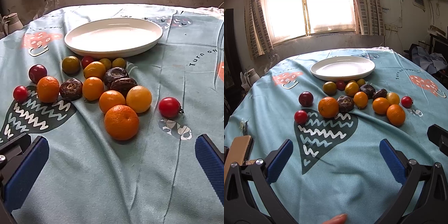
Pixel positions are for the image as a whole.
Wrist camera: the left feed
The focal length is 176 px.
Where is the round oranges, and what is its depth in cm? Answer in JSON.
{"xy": [122, 122], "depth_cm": 20.7}
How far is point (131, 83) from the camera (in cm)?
26.4
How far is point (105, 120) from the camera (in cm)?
21.5
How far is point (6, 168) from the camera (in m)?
0.067
